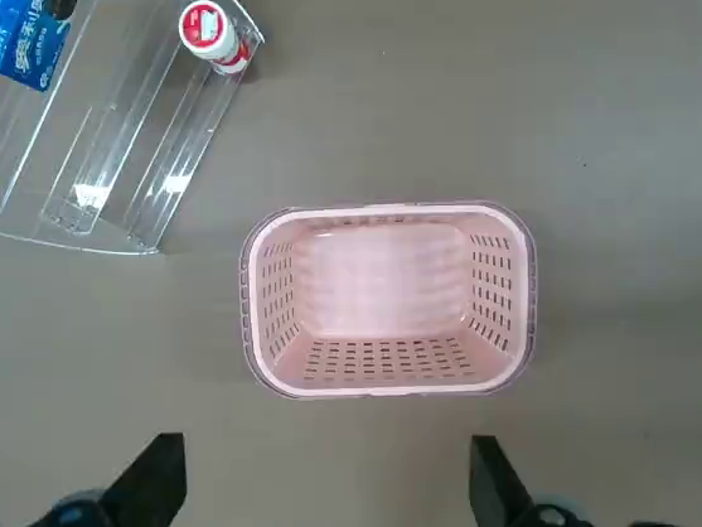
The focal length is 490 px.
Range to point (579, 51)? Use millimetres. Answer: 636
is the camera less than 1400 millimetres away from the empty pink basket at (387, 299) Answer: Yep.
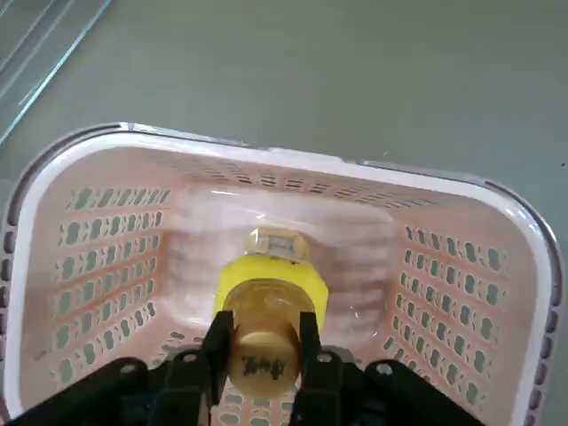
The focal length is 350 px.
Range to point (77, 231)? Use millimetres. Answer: 211
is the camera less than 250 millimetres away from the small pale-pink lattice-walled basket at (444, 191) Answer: Yep.
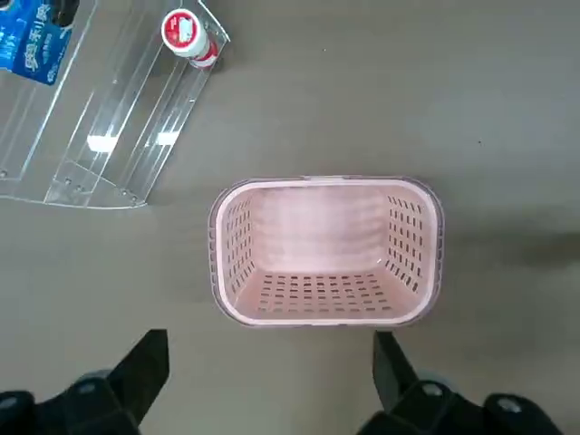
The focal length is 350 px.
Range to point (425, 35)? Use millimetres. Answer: 565
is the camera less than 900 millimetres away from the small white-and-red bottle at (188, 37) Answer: Yep.
